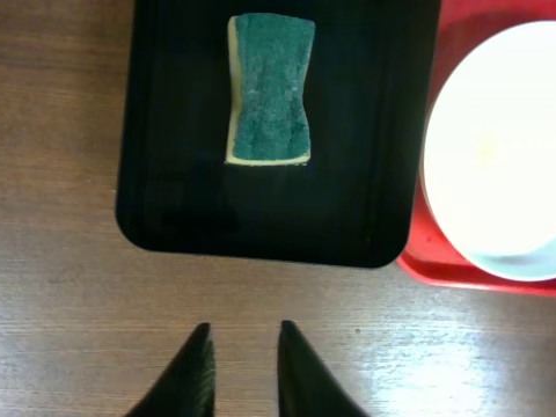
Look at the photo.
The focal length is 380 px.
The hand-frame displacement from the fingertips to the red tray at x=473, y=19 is 17 cm right, 8 cm up and 24 cm forward.
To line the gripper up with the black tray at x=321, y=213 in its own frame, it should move 5 cm right and 5 cm down.
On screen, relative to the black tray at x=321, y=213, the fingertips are lower.
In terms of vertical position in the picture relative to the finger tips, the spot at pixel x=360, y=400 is further down.
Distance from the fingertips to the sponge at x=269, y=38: 20 cm.
